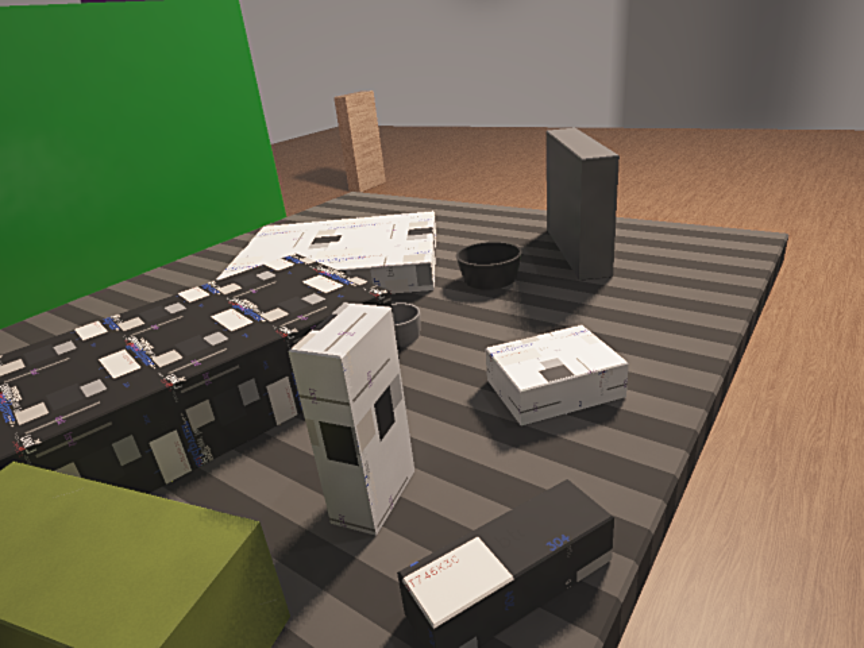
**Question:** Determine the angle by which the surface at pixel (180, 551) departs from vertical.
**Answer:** 90 deg

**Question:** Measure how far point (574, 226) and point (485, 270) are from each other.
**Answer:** 8.4 cm

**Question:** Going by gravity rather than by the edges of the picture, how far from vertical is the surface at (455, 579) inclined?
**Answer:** 90 deg

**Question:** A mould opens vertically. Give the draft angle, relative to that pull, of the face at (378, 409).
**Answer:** 0 deg

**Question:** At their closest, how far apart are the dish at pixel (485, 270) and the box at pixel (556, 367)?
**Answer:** 12.1 cm

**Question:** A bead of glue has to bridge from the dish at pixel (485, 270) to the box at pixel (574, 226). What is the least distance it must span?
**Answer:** 4.4 cm

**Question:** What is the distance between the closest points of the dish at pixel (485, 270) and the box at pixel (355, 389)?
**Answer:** 21.5 cm

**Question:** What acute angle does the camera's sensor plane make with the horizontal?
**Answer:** 63 deg

